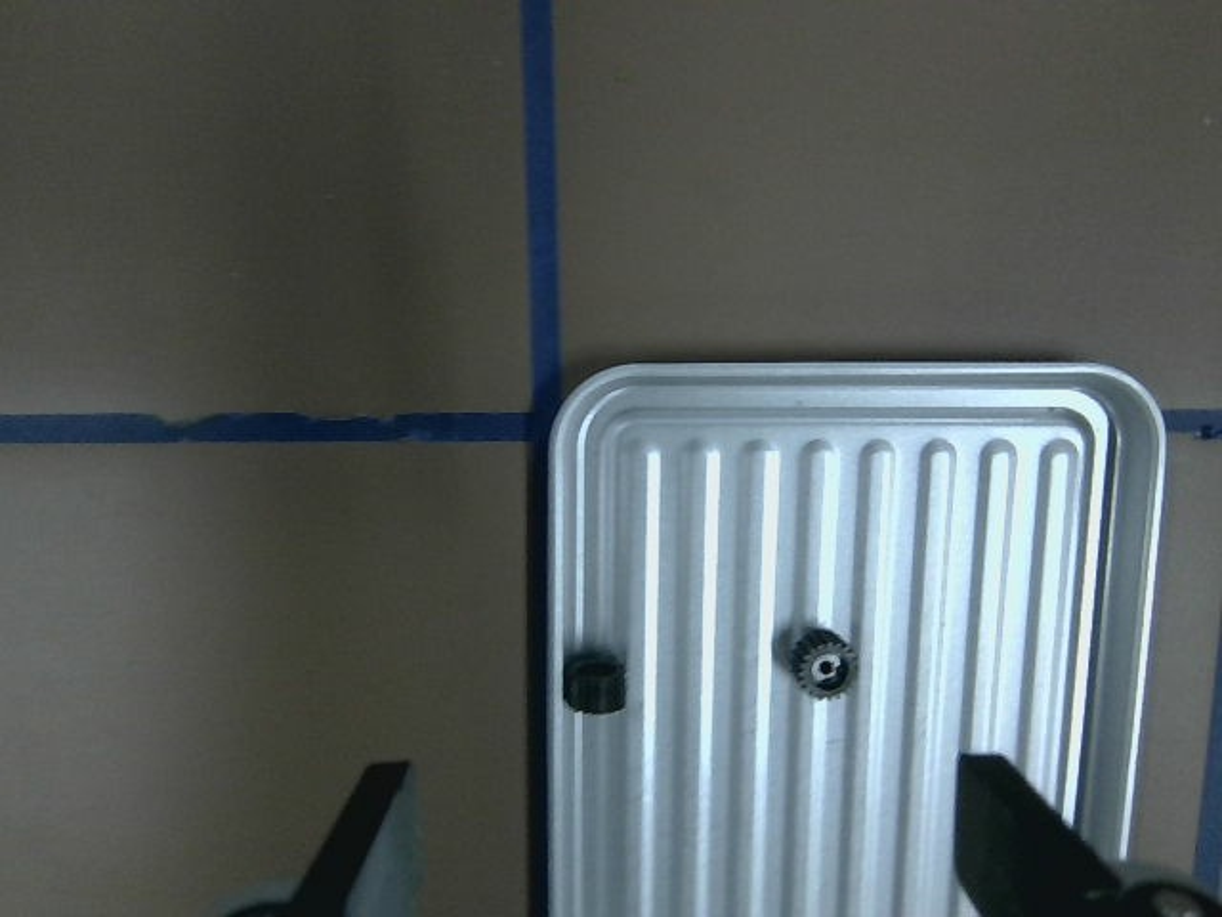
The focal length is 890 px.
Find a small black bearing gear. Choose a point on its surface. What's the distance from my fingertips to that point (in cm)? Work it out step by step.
Where the fingertips would meet: at (680, 778), depth ≈ 16.0 cm
Small black bearing gear: at (821, 660), depth ≈ 29.9 cm
Forward = object depth - fingertip depth = 29.9 - 16.0 = 13.9 cm
Right of the fingertips ≈ 5.8 cm
Down from the fingertips ≈ 1.0 cm
Distance = √(forward² + right² + down²) = √(13.9² + 5.8² + 1.0²) = 15.1 cm
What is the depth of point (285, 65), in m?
0.284
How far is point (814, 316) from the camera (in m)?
0.294
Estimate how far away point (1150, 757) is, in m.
0.316
